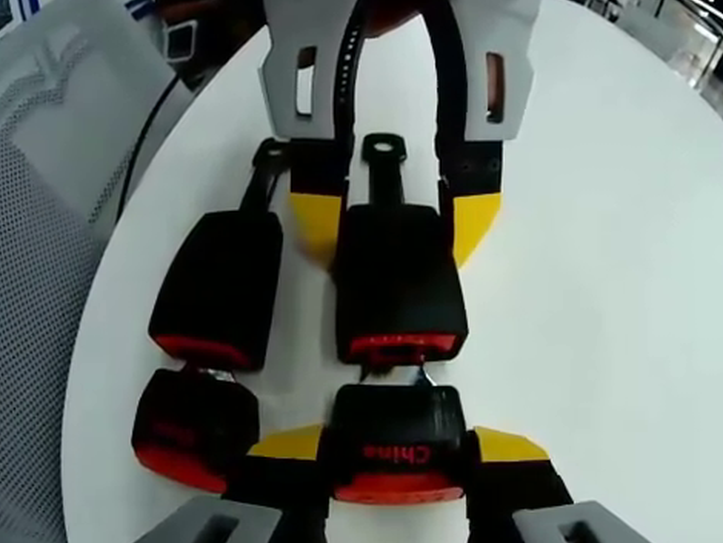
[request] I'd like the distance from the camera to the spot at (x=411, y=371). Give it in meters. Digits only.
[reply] 0.140
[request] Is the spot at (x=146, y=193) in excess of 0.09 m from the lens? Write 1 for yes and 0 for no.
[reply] 1
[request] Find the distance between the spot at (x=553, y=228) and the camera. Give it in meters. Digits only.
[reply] 0.184
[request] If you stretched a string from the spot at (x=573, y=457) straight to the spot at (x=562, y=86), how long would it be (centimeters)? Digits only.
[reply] 38.8
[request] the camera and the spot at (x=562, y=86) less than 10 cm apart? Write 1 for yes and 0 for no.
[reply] 0
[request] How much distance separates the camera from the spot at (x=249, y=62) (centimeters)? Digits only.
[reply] 30.8
